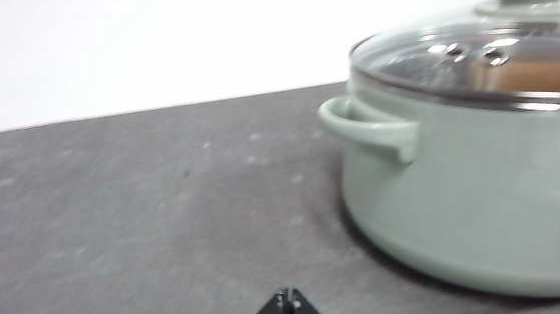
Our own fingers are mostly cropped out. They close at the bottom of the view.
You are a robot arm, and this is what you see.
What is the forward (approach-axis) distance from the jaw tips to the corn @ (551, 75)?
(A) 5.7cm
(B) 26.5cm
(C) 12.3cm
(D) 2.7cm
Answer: B
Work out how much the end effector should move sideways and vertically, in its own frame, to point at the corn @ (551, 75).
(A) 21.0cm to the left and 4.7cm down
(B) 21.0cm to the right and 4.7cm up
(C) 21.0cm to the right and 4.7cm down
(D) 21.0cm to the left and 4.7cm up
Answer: B
